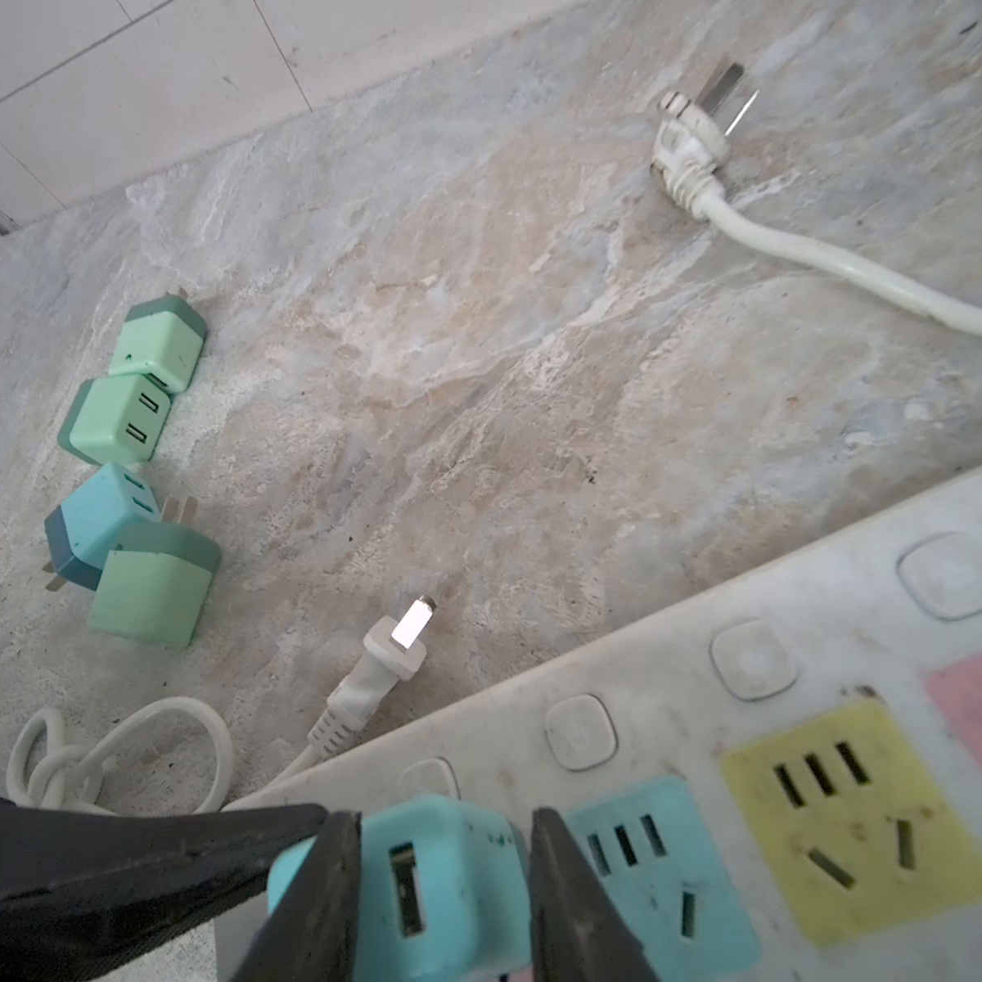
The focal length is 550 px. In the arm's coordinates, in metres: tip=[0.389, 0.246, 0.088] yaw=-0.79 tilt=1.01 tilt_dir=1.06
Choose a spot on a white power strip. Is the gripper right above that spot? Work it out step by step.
White power strip: pixel (851, 637)
Going straight down, the gripper lands at: (441, 835)
Offset right in the image ≈ 0.078 m
Offset up in the image ≈ 0.037 m
Image right, in the arm's axes = (cos(yaw), sin(yaw)) = (cos(-0.79), sin(-0.79)) = (0.704, -0.710)
Image up, in the arm's axes = (-sin(yaw), cos(yaw)) = (0.710, 0.704)
Move = offset right × image right + offset up × image up = 0.078 × (0.704, -0.710) + 0.037 × (0.710, 0.704) = (0.081, -0.029) m
New position = tip + move = (0.389, 0.246) + (0.081, -0.029) = (0.470, 0.217) m
Length of the move = √(0.081² + (-0.029)²) = 0.086 m
Lined up (within 0.02 m)? 0.086 ≥ 0.02, so no
